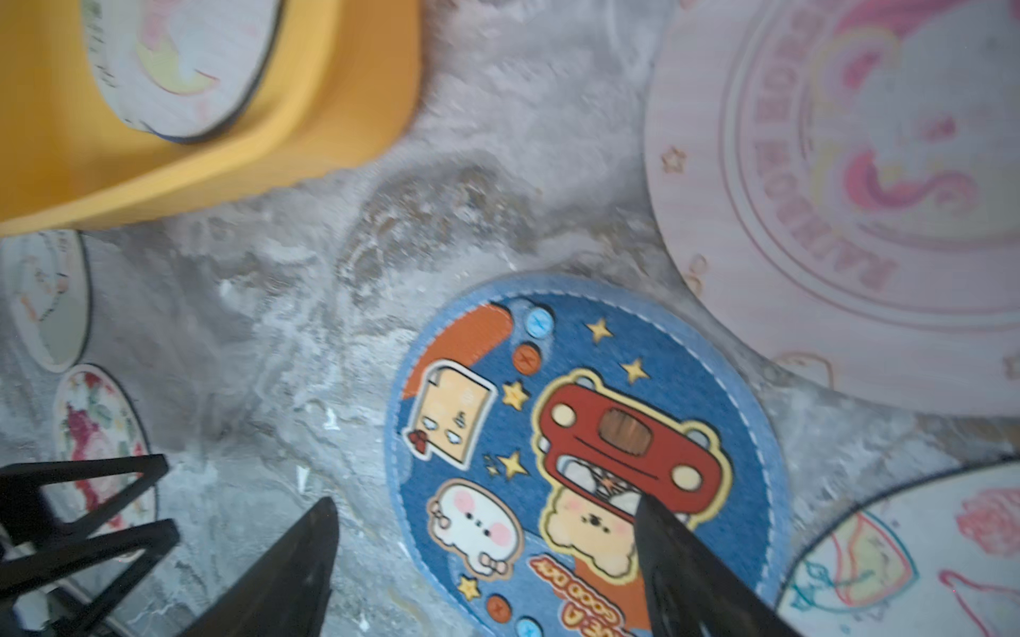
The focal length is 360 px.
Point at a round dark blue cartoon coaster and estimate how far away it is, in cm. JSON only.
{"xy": [564, 401], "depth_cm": 16.5}
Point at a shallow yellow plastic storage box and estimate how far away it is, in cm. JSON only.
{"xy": [86, 173], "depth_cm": 28.5}
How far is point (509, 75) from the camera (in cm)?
16.1
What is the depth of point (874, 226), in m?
0.118
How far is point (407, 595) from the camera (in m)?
0.214
